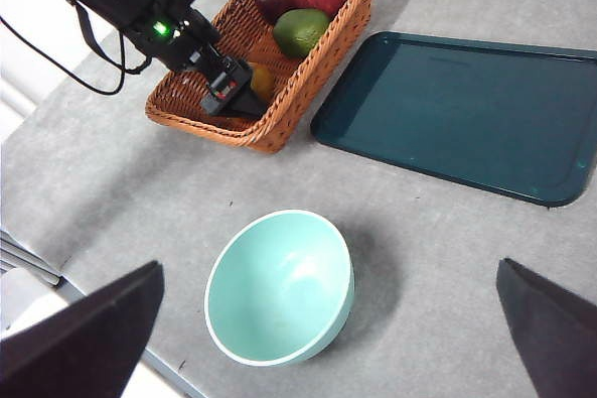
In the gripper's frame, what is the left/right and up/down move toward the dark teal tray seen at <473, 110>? right: 5.3 inches, down: 1.4 inches
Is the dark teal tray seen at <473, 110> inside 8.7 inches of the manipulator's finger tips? no
